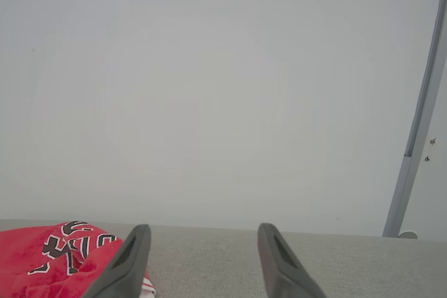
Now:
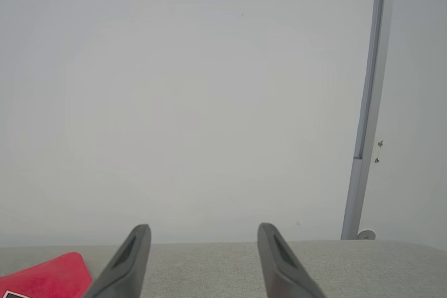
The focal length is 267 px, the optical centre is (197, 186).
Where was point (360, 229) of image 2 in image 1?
[402, 227]
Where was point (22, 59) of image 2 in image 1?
[78, 37]
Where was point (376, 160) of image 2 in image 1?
[427, 158]
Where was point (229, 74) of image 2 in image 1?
[281, 59]
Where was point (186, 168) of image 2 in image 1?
[228, 153]
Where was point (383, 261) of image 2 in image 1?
[433, 259]
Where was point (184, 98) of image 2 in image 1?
[232, 82]
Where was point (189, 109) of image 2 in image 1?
[236, 94]
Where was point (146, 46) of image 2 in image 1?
[199, 28]
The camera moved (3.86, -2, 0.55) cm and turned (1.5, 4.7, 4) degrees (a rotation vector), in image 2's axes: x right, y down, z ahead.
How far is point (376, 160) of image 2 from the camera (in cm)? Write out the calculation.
Same point in image 1: (427, 158)
Lens distortion: too large to triangulate
Depth ≈ 61.4 cm
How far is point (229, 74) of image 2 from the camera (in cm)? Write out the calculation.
Same point in image 1: (281, 59)
Lens distortion: small
With the camera's turn undone = (281, 59) rotated by (-1.5, -4.7, -4) degrees = (248, 65)
Parallax in x = 248 − 229 = 19 px
Pixels from centre = 248 − 197 = 51 px
Depth = (focal length × move right − pixels from centre × move ahead) / parallax = (267 × 3.86 − 51 × 0.55) / 19 = (1030.62 − 28.05) / 19 = 1002.57 / 19 = 52.8 cm
